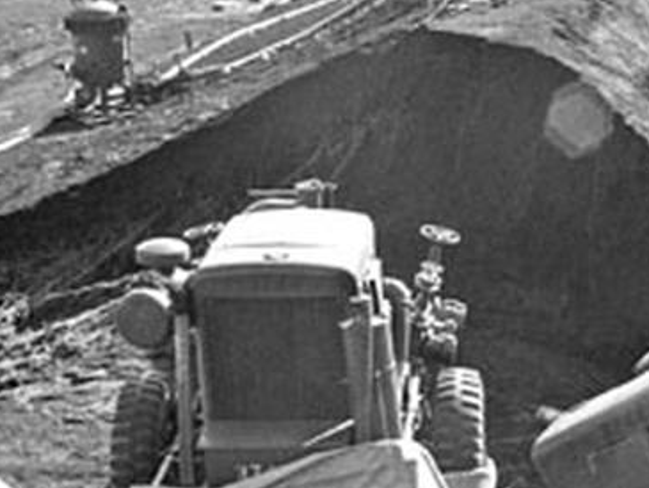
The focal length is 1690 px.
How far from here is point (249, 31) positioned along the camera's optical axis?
23809 millimetres

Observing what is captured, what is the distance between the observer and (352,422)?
9736mm

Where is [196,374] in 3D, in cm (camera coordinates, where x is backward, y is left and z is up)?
(-1027, 77, -79)

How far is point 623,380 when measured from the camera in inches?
525

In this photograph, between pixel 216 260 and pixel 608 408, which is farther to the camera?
pixel 216 260

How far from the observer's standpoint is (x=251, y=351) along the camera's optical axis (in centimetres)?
994

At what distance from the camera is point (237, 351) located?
9939 mm

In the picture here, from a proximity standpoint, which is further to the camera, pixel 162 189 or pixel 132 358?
pixel 162 189

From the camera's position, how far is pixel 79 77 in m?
20.6

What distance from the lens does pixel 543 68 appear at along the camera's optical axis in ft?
51.3

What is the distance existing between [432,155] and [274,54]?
18.8 feet

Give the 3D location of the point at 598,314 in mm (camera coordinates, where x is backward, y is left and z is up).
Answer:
(-14053, -2289, -585)

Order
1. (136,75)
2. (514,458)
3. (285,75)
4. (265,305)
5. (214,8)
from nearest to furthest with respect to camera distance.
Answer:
1. (265,305)
2. (514,458)
3. (285,75)
4. (136,75)
5. (214,8)

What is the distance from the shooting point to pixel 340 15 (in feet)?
74.7

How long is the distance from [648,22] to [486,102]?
16.1 feet

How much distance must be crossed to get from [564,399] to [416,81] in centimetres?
449

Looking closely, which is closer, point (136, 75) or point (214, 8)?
point (136, 75)

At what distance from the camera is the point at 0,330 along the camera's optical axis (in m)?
14.9

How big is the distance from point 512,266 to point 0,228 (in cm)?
491

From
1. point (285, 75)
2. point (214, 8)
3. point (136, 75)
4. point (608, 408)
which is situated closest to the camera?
point (608, 408)

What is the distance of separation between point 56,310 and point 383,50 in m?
4.25

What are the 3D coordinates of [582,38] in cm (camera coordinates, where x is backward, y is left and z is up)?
(-1726, -263, 210)

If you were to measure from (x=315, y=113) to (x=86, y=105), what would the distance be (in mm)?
4747
